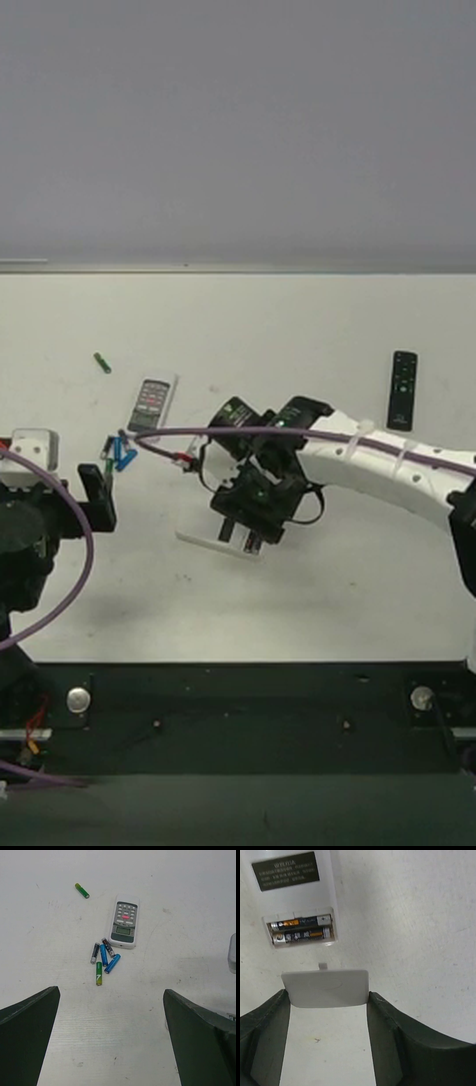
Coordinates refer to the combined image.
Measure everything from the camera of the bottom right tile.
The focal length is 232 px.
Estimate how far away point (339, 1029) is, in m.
0.257
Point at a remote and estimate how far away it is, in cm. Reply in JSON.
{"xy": [292, 897], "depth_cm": 14.4}
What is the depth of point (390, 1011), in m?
0.104
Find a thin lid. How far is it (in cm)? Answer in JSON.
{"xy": [326, 986], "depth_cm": 13.9}
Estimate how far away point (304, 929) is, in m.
0.162
